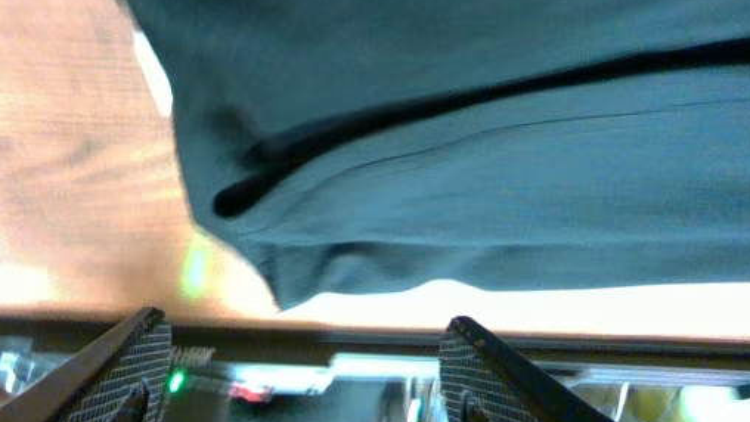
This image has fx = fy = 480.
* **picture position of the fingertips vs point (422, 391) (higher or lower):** higher
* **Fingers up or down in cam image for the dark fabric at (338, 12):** up
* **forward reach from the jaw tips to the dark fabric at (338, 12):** 0.04 m
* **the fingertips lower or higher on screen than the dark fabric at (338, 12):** lower
